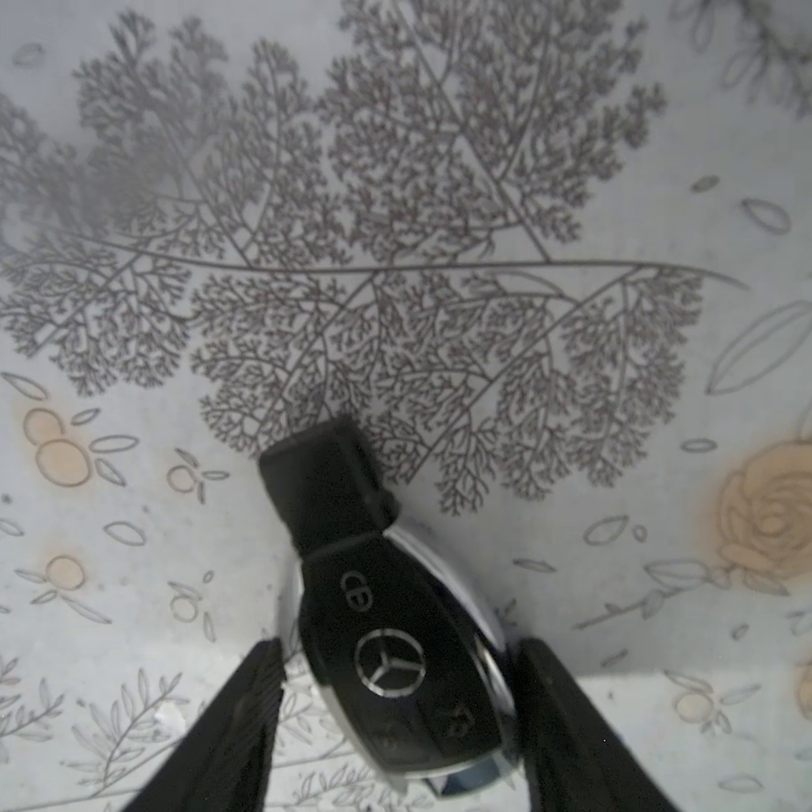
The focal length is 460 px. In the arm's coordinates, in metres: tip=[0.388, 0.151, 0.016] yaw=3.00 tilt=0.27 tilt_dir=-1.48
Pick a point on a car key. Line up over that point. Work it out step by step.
Car key: at (390, 633)
Going straight down, the gripper lands at: (399, 666)
Error right in the picture ≈ -0.001 m
Error up in the picture ≈ 0.013 m
Picture right, in the arm's axes = (cos(yaw), sin(yaw)) = (cos(3.00), sin(3.00)) = (-0.990, 0.141)
Picture up, in the arm's axes = (-sin(yaw), cos(yaw)) = (-0.141, -0.990)
Move = error right × picture right + error up × picture up = -0.001 × (-0.990, 0.141) + 0.013 × (-0.141, -0.990) = (-0.001, -0.013) m
Target = tip + move = (0.388, 0.151) + (-0.001, -0.013) = (0.387, 0.138) m
Distance to move = √((-0.001)² + (-0.013)²) = 0.013 m
Already lined up (within 0.02 m)? 0.013 < 0.02, so yes
